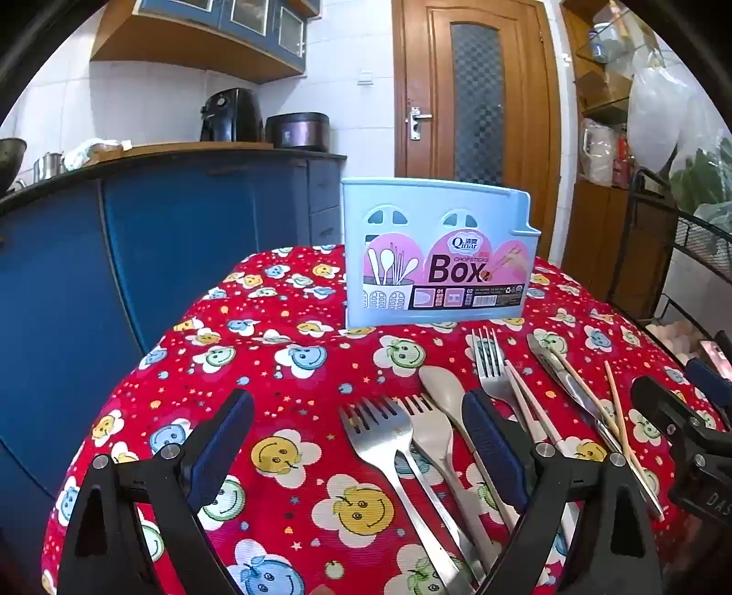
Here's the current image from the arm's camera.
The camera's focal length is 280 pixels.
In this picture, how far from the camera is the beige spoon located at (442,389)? 6.9 inches
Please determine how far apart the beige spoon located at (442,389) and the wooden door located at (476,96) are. 57.9 inches
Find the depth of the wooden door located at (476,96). 39.1 inches
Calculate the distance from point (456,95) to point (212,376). 59.0 inches
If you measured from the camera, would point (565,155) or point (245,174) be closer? point (245,174)
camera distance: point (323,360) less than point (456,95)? yep
